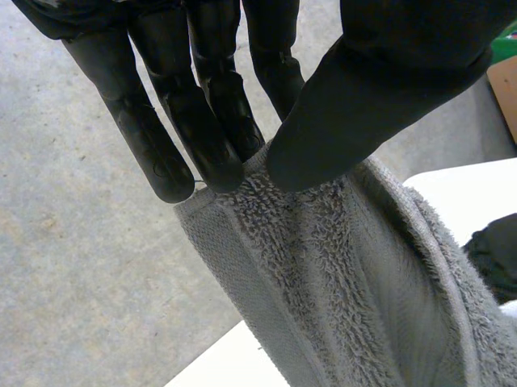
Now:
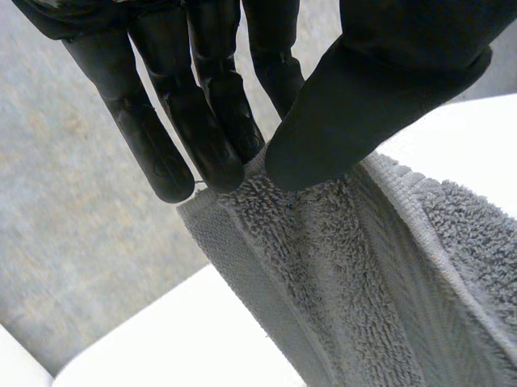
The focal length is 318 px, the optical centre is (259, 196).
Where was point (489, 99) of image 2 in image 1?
[458, 168]
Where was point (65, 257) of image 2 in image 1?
[31, 371]
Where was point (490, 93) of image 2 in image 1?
[458, 158]
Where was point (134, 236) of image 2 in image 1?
[111, 338]
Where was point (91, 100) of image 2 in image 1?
[68, 198]
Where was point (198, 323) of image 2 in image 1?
out of view
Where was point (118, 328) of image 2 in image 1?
out of view
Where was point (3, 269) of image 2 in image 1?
out of view
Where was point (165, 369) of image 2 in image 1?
out of view
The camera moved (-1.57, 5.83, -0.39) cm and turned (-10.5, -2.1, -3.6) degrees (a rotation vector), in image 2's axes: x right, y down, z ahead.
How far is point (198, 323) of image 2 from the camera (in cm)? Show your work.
In image 1: out of view, so can't triangulate
Depth by eye ≈ 55.1 cm
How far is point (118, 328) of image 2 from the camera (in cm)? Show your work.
In image 1: out of view, so can't triangulate
Depth by eye ≈ 68.2 cm
